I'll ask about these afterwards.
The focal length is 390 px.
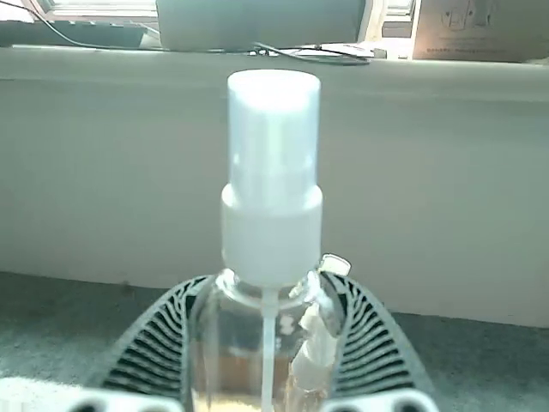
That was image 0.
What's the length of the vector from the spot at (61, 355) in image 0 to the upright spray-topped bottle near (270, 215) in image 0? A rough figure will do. The distance separating the spot at (61, 355) in image 0 and the upright spray-topped bottle near (270, 215) in image 0 is roughly 35 cm.
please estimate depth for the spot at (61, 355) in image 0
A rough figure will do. The spot at (61, 355) in image 0 sits 35 cm from the camera.
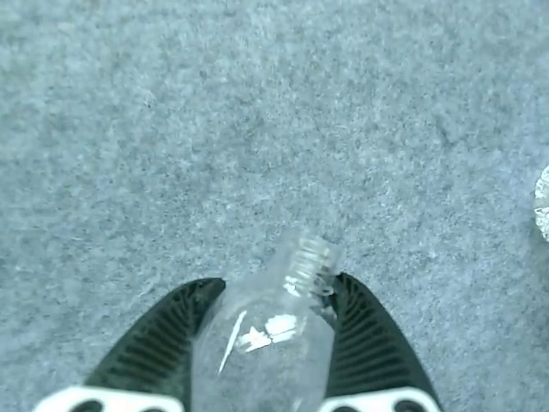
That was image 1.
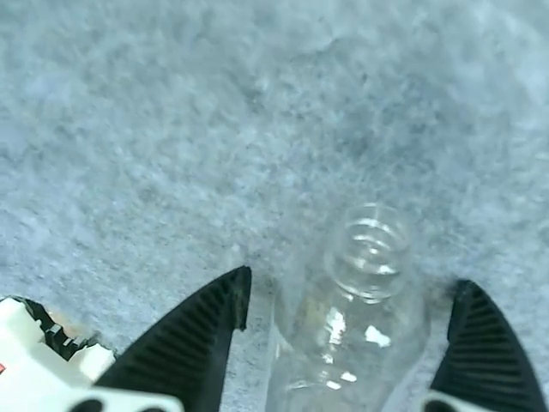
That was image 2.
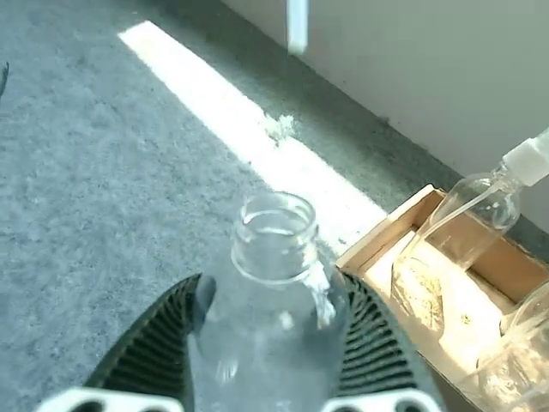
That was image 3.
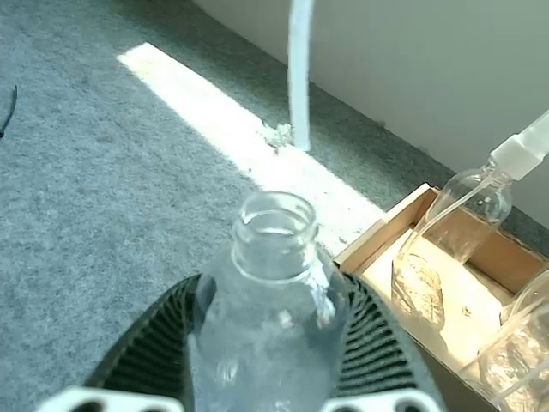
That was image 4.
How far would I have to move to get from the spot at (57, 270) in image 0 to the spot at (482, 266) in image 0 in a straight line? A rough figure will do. As the crow flies, the spot at (57, 270) in image 0 to the spot at (482, 266) in image 0 is 48 cm.
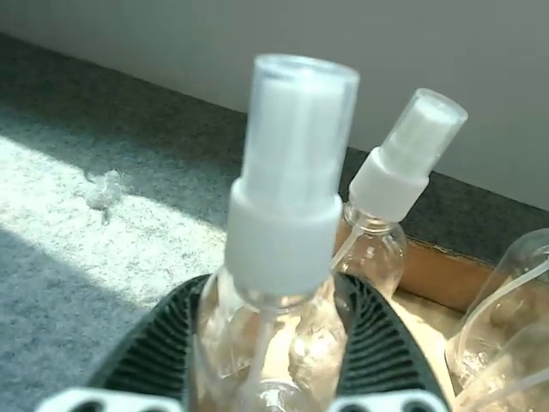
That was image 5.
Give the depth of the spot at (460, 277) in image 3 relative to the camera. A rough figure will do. The camera is separated from the spot at (460, 277) in image 3 by 31 cm.
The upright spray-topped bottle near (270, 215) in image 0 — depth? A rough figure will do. The distance between the lens and the upright spray-topped bottle near (270, 215) in image 0 is 9 cm.
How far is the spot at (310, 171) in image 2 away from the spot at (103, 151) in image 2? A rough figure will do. The Euclidean distance from the spot at (310, 171) in image 2 to the spot at (103, 151) in image 2 measures 7 cm.
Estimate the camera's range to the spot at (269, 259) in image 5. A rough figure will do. The camera's distance to the spot at (269, 259) in image 5 comes out to 9 cm.
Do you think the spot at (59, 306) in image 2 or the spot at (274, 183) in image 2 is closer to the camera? From the camera's viewpoint, the closer of the spot at (59, 306) in image 2 and the spot at (274, 183) in image 2 is the spot at (274, 183) in image 2.
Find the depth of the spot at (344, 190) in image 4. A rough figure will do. Looking through the camera, the spot at (344, 190) in image 4 is about 36 cm away.
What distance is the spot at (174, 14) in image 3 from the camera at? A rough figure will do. The range from the camera to the spot at (174, 14) in image 3 is 51 cm.
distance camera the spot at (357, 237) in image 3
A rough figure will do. Looking through the camera, the spot at (357, 237) in image 3 is about 31 cm away.
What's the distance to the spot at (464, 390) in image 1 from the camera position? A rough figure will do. Measured from the camera, the spot at (464, 390) in image 1 is 20 cm away.
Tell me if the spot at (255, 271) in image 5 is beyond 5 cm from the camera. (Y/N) Y
